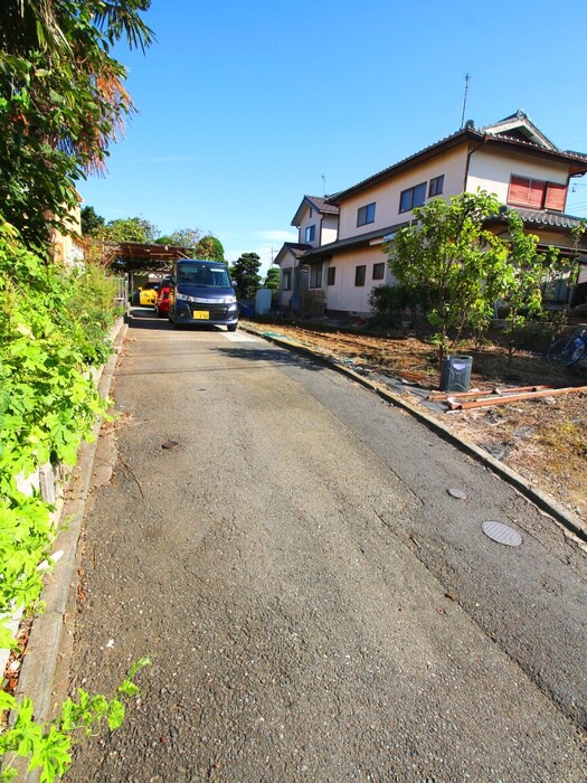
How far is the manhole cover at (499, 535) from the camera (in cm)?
304.7
